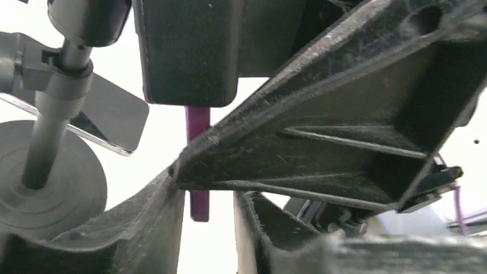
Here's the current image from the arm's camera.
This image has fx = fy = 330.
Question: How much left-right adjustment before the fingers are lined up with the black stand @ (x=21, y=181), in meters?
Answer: Left by 0.137 m.

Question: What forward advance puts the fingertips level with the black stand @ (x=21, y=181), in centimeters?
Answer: 4.1 cm.

